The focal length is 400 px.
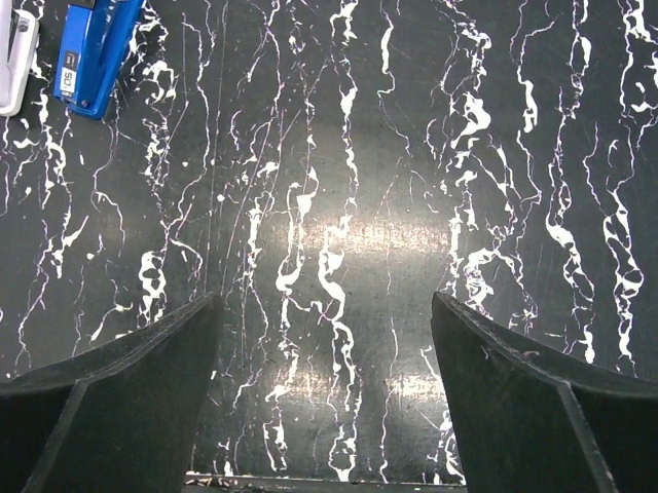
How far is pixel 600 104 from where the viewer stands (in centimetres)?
39.2

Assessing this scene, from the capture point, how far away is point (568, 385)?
0.226 feet

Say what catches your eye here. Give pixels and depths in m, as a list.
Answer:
- stapler [95,52]: 0.366 m

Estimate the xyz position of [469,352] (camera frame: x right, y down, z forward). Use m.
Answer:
(0.038, 0.028, 0.110)

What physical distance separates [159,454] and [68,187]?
14.94 inches

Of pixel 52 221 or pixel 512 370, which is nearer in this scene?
pixel 512 370

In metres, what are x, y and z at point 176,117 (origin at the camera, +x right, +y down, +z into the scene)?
(-0.151, -0.131, 0.394)

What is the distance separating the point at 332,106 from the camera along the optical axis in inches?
15.51

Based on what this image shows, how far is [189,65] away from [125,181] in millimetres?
132

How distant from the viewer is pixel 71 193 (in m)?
0.388

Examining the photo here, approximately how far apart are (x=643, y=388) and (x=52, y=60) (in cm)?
51.6

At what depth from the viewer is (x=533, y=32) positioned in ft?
1.308

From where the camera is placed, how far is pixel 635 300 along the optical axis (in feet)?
1.232

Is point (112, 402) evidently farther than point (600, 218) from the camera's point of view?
No

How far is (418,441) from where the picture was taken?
1.203 feet

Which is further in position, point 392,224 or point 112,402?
point 392,224

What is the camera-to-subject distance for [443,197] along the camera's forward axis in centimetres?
38.5

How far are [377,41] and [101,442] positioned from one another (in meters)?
0.417
